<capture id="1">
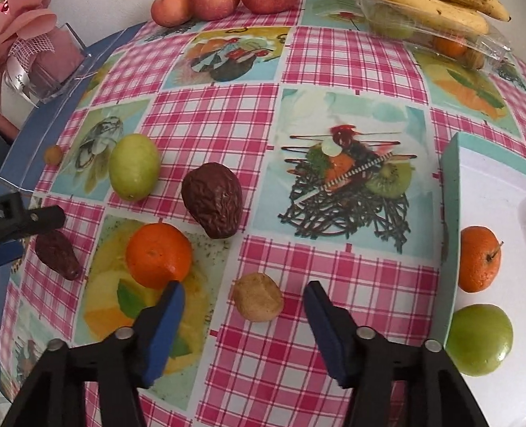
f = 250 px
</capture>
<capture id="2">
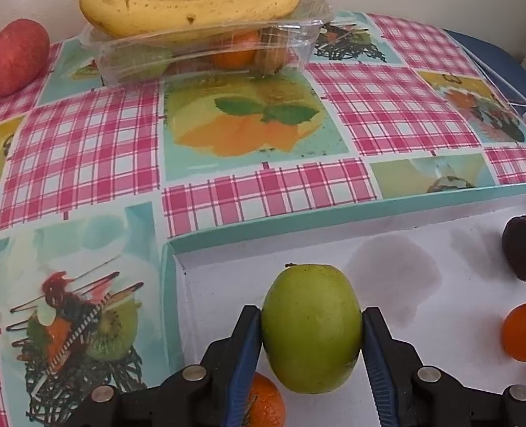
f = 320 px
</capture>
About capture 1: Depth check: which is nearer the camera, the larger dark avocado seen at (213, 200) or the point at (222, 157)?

larger dark avocado seen at (213, 200)

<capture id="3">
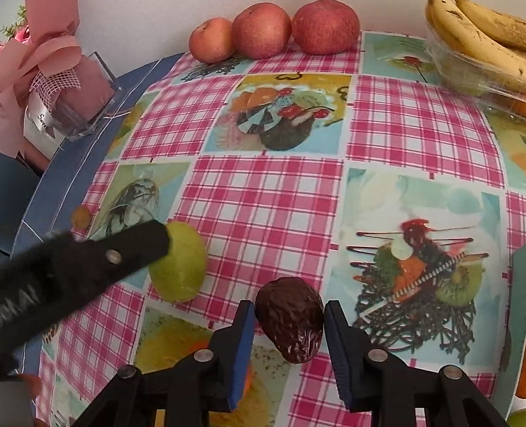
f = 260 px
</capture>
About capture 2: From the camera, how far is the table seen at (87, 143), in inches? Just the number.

7.3

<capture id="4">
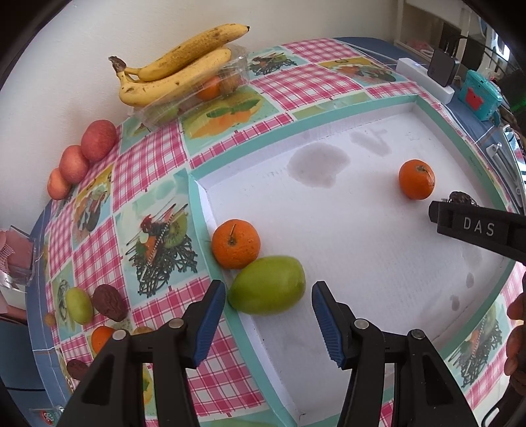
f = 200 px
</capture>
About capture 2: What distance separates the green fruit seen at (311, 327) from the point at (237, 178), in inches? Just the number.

4.0

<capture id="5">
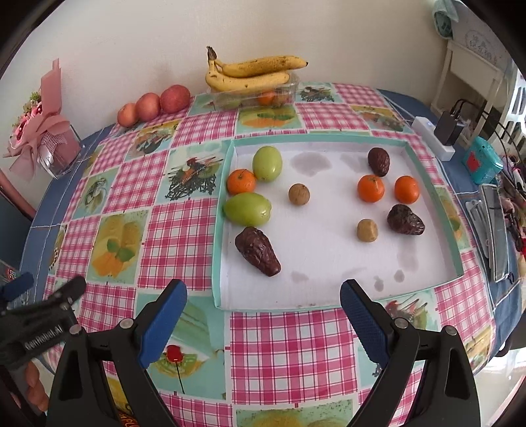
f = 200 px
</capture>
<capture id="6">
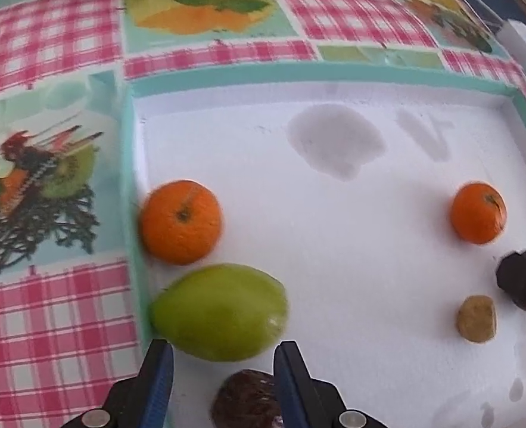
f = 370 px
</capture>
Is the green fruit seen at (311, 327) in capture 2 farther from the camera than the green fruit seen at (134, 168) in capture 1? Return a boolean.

False

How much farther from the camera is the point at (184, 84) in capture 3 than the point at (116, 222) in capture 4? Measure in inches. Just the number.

3.7

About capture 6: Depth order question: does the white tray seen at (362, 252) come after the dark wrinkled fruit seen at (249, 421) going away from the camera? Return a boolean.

True

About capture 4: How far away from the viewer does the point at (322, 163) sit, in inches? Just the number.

6.9

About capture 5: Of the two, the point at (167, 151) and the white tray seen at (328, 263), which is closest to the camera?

white tray seen at (328, 263)

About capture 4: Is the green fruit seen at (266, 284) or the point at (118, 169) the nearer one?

green fruit seen at (266, 284)

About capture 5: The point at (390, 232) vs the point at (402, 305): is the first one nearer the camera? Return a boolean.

False

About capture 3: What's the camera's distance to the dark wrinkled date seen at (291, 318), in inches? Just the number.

4.1

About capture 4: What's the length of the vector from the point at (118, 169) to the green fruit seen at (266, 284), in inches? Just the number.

11.0

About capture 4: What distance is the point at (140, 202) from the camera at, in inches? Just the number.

7.9

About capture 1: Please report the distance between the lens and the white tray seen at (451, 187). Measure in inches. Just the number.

4.4

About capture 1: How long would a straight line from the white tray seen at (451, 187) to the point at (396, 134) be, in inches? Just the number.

2.2

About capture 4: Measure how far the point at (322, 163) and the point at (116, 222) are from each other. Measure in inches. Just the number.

9.6

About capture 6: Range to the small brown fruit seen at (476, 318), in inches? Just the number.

6.3

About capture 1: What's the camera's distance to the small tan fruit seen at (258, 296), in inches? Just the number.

4.4

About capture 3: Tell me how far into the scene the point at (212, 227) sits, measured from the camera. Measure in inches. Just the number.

7.0

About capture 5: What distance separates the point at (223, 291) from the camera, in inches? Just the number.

7.7

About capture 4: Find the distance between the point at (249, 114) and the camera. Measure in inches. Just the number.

8.2

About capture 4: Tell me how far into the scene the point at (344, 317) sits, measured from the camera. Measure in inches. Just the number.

3.1

